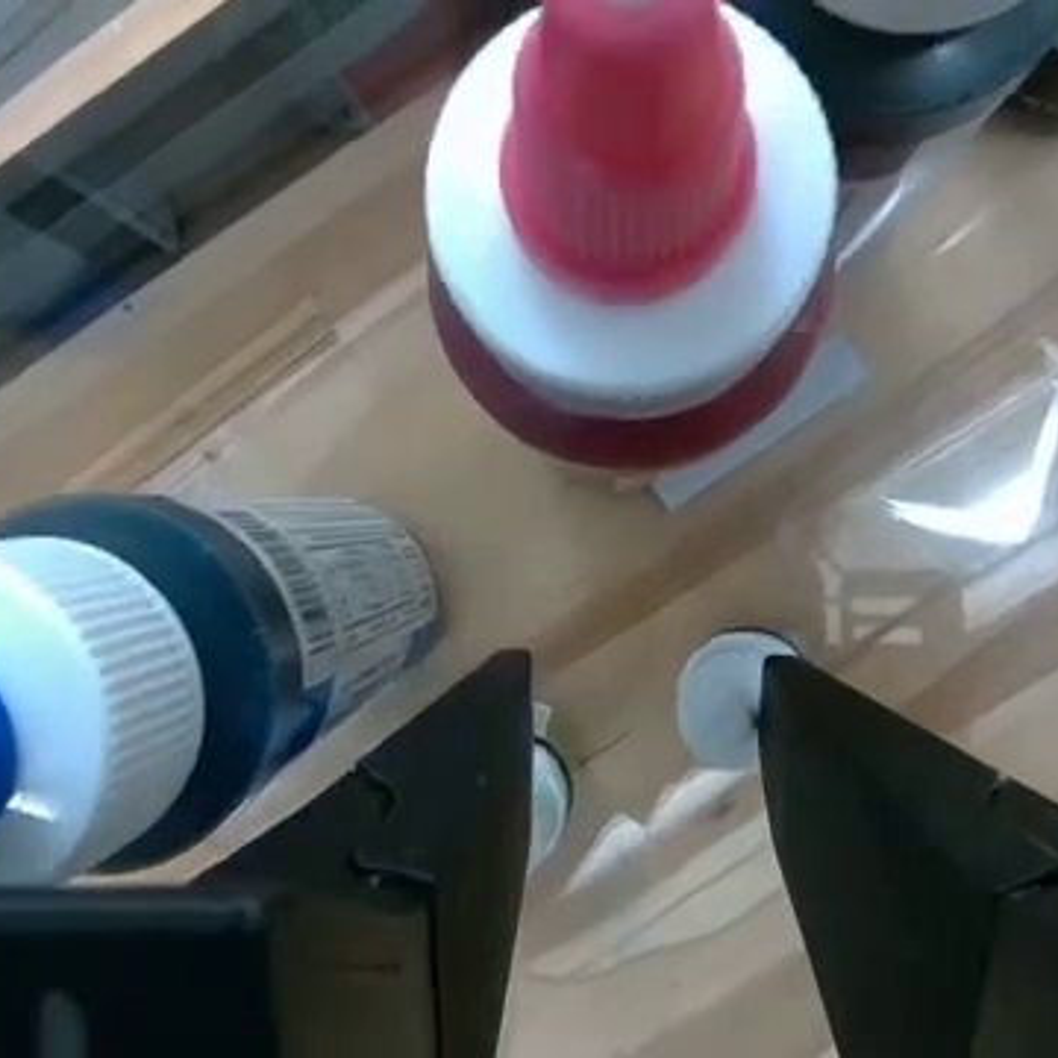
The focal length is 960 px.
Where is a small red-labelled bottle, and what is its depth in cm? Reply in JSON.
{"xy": [633, 163], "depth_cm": 5.0}
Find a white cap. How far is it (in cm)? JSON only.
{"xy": [724, 674], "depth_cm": 15.3}
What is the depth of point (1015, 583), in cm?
15.5
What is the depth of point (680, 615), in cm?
15.9
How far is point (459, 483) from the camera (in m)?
0.161
